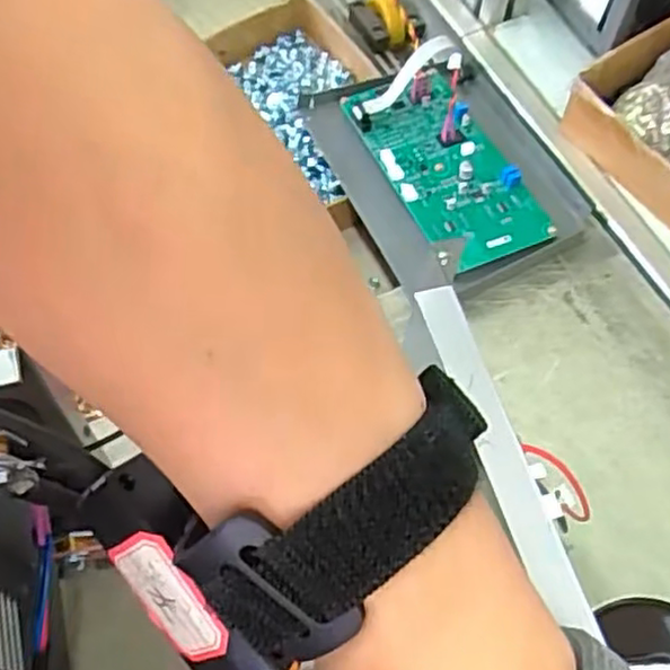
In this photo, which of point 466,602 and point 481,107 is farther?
point 481,107

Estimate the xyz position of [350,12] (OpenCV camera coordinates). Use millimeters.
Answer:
(15, -288, 703)

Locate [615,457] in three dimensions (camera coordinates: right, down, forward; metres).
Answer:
(0.181, 0.079, 0.480)

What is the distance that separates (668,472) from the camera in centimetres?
47.5

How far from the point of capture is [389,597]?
15.0 cm

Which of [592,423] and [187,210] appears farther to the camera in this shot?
[592,423]

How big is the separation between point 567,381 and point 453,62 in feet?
0.826

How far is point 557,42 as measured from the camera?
665mm

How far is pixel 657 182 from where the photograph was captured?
53.5 cm

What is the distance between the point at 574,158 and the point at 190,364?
1.692 ft

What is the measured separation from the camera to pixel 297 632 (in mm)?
154

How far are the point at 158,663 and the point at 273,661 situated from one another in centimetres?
26.7

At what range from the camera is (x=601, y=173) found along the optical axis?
581mm

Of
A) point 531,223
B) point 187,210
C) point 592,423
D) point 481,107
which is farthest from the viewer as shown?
point 481,107

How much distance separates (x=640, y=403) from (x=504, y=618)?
0.380m

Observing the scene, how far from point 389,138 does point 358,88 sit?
65 mm

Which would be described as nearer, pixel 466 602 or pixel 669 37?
pixel 466 602

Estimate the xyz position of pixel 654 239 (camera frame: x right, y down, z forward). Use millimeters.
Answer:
(236, -69, 558)

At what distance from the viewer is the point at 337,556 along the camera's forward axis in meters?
0.147

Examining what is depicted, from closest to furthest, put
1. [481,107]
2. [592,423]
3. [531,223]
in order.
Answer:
[592,423]
[531,223]
[481,107]

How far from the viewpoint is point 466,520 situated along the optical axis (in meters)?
0.162

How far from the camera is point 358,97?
631 mm

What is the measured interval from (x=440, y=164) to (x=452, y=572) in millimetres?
471
